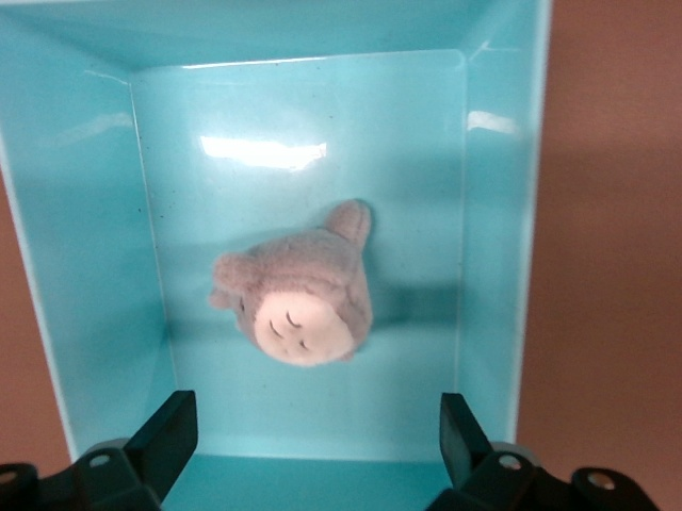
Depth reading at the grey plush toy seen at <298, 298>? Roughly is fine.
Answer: 21 centimeters.
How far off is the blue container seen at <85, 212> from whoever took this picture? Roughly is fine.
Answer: 23 centimeters.
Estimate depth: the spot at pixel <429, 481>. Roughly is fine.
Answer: 31 centimeters.
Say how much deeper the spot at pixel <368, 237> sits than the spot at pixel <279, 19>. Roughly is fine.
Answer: 8 centimeters.
